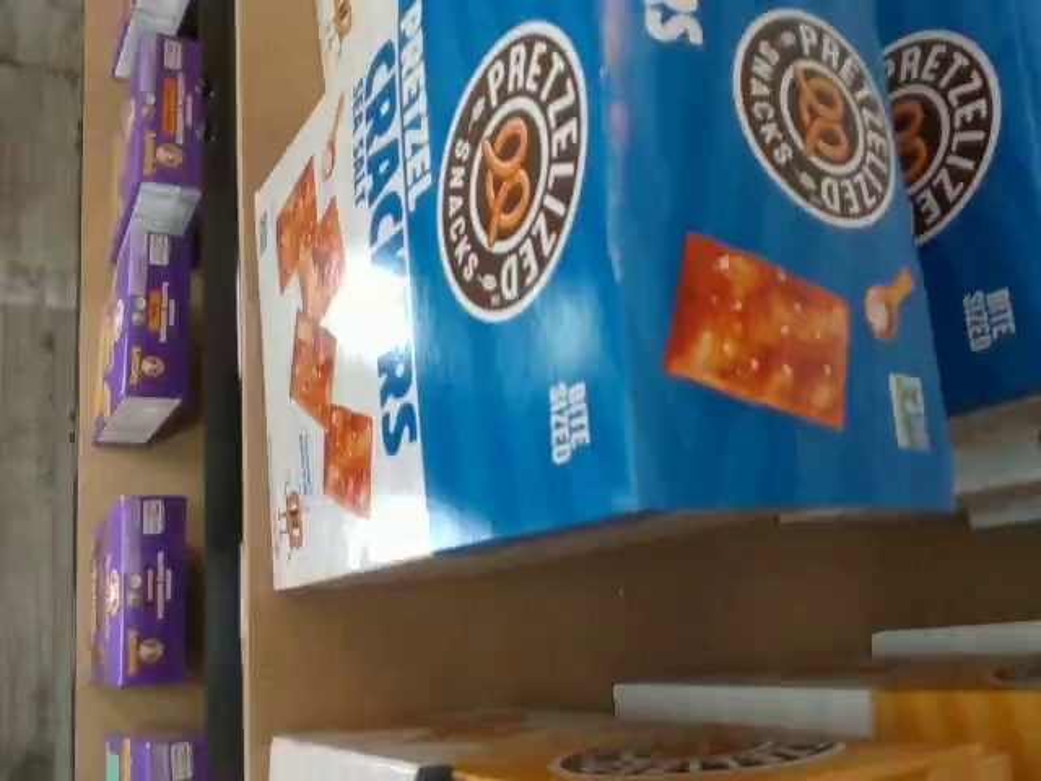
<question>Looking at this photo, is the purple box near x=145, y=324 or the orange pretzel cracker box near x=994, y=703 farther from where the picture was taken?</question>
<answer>The purple box is further.</answer>
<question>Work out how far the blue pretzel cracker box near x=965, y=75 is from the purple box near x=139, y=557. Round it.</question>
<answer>Roughly 0.66 m in a straight line.</answer>
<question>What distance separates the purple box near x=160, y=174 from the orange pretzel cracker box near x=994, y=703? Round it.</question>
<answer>Estimated: 0.75 m.</answer>
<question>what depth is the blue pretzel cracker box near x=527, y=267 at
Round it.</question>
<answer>It's 0.18 m away.</answer>
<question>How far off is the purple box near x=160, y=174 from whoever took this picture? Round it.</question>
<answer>0.80 m, roughly.</answer>
